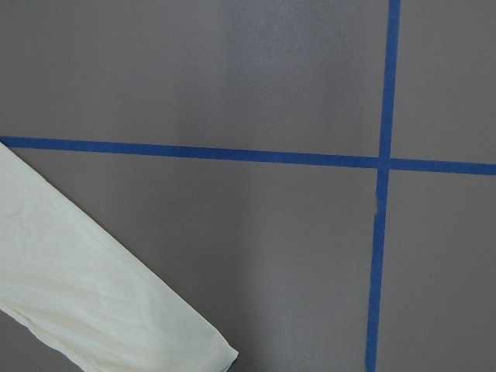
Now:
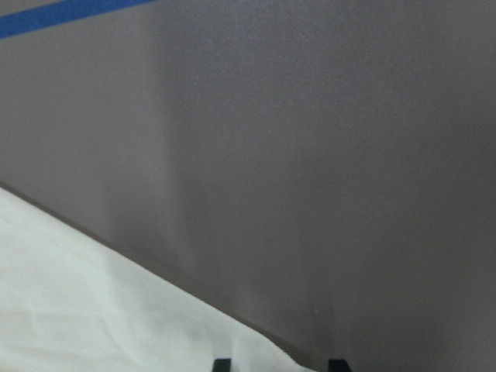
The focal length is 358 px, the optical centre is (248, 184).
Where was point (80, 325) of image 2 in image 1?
[126, 305]
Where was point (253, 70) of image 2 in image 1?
[242, 202]
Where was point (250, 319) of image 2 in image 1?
[213, 320]
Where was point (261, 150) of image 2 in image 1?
[237, 240]
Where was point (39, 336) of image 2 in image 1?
[102, 307]
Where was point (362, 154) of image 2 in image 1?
[283, 254]
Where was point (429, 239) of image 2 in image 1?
[304, 300]
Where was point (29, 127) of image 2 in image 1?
[124, 200]
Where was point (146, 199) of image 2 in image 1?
[176, 250]
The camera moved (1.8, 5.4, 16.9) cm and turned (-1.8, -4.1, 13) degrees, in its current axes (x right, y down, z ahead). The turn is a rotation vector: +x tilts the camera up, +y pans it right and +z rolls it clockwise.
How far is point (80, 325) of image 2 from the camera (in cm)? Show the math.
Same point in image 1: (126, 305)
Lens distortion: small
Without the rotation = (126, 305) rotated by (1.8, 4.1, -13) degrees = (183, 311)
Shift in x = 183 - 80 = 103 px
Pixels from centre = 183 - 248 = -65 px
Depth = (focal length * move right - pixels from centre * move ahead) / shift = (358 * 1.8 - (-65) * 16.9) / 103 = (644.4 - (-1098.5)) / 103 = 1742.9 / 103 = 16.9 cm
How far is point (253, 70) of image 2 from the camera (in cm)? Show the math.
Same point in image 1: (242, 202)
Lens distortion: small
Without the rotation = (242, 202) rotated by (1.8, 4.1, -13) degrees = (270, 189)
Shift in y = 189 - 70 = 119 px
Pixels from centre = 189 - 184 = 5 px
Depth = (focal length * move down - pixels from centre * move ahead) / shift = (358 * 5.4 - 5 * 16.9) / 119 = (1933.2 - 84.5) / 119 = 1848.7 / 119 = 15.5 cm
